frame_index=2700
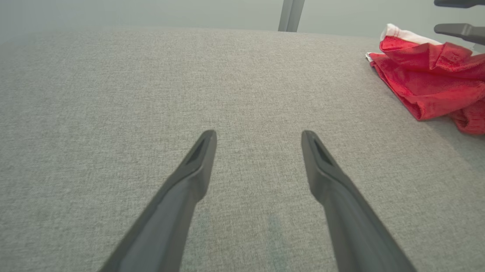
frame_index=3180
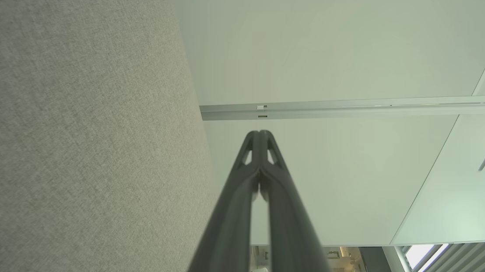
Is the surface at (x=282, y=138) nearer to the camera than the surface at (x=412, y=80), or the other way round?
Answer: surface at (x=412, y=80)
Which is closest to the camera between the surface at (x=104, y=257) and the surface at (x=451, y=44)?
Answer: surface at (x=104, y=257)
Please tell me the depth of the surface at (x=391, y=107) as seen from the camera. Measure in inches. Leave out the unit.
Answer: 27
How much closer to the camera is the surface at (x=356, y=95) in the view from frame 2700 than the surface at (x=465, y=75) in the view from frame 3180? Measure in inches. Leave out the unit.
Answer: 14
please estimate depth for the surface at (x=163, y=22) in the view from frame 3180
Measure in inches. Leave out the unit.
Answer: 12
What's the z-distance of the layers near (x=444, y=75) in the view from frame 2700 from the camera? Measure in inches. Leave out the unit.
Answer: 9
